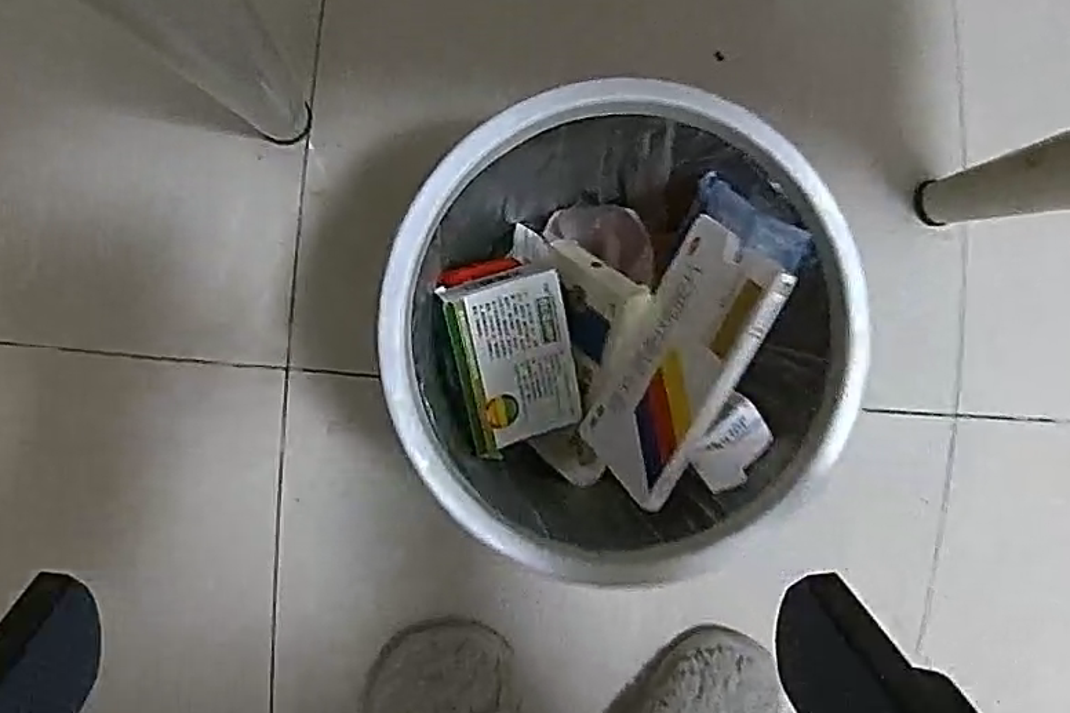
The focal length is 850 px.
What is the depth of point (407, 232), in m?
0.39
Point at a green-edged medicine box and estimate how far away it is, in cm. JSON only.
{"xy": [519, 352], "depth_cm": 46.1}
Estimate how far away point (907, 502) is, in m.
0.64
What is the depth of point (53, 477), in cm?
64.1
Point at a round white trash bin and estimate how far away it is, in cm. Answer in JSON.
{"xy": [436, 469], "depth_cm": 39.5}
